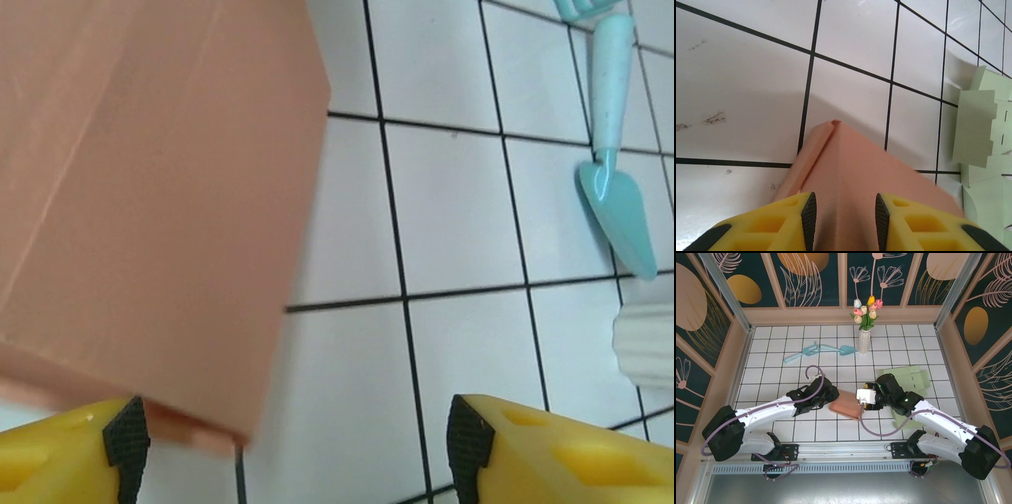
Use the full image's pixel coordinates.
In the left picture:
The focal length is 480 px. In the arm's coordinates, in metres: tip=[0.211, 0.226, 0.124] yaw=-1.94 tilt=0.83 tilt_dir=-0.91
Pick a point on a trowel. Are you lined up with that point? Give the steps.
Trowel: at (617, 198)
Going straight down, the gripper lands at: (155, 389)
Offset right in the picture ≈ 0.325 m
Offset up in the picture ≈ 0.118 m
Picture right, in the arm's axes = (cos(yaw), sin(yaw)) = (cos(-1.94), sin(-1.94)) = (-0.361, -0.933)
Picture up, in the arm's axes = (-sin(yaw), cos(yaw)) = (0.933, -0.361)
Move = offset right × picture right + offset up × picture up = 0.325 × (-0.361, -0.933) + 0.118 × (0.933, -0.361) = (-0.007, -0.346) m
Target = tip + move = (0.211, 0.226) + (-0.007, -0.346) = (0.204, -0.120) m
Distance to move = √((-0.007)² + (-0.346)²) = 0.346 m
Lined up (within 0.02 m)? 0.346 ≥ 0.02, so no
